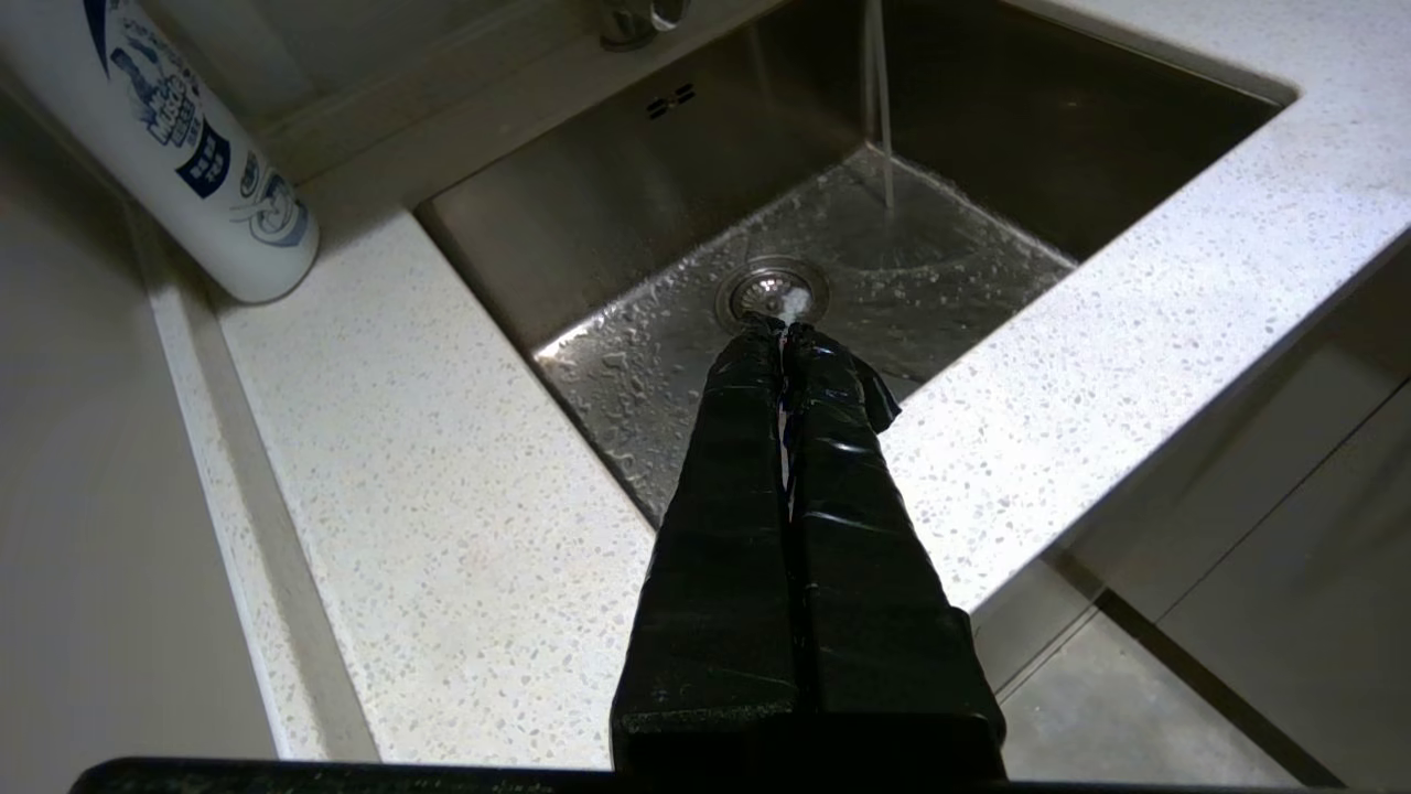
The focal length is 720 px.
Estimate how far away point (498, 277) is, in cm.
64.2
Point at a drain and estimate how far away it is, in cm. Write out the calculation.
Location: (776, 288)
Opposite edges: (716, 299), (825, 284)
Size in pixels = √((825 − 716)² + (299 − 284)²) = 110 px
True size ≈ 11.1 cm
Depth = focal length × true size ÷ size in pixels = 720 × 11.1 ÷ 110 = 72.7 cm
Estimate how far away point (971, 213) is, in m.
0.744
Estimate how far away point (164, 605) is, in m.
0.285
